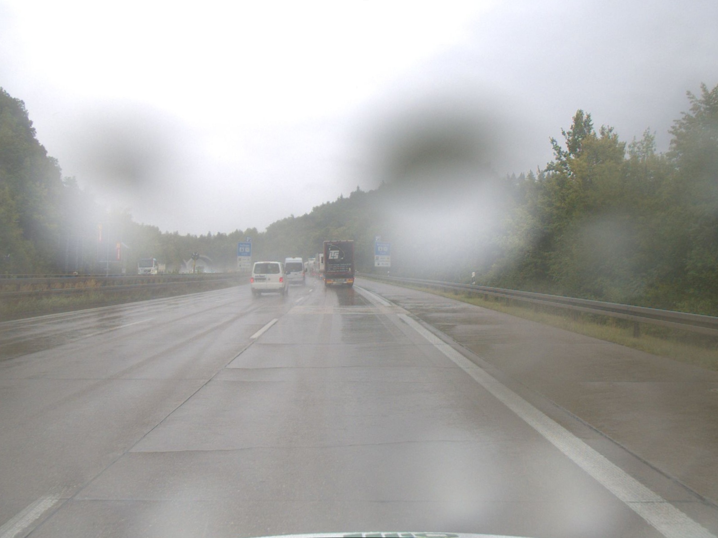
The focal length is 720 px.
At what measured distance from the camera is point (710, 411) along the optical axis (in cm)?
791

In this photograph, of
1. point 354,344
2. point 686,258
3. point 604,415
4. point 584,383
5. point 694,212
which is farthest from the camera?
point 354,344

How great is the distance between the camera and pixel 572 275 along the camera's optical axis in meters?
30.4

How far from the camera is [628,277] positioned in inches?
1039

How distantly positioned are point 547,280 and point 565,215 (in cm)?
445

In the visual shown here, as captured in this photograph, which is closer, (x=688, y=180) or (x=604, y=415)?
(x=604, y=415)

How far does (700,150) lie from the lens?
71.3 feet

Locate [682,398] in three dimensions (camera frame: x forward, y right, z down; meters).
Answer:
(8.71, 3.90, 1.49)

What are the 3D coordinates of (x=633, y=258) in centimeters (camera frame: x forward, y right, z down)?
(2607, 992, -34)

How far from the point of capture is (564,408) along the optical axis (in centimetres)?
812

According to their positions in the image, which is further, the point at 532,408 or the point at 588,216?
the point at 588,216

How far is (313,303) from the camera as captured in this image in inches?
2450

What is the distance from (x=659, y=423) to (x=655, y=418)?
331mm

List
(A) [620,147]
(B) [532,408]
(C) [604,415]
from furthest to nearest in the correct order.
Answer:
1. (A) [620,147]
2. (B) [532,408]
3. (C) [604,415]

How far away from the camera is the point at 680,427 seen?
7.09m

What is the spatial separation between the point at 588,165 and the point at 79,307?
965 inches

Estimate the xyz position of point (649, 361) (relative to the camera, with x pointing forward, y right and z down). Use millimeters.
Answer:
(12191, 4896, 1489)

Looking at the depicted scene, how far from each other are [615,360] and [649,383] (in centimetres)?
263

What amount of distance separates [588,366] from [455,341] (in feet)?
13.5

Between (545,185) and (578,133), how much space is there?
7.66 metres

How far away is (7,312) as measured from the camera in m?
22.6

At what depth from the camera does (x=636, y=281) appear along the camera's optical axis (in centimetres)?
2513

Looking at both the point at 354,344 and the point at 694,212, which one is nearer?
the point at 694,212
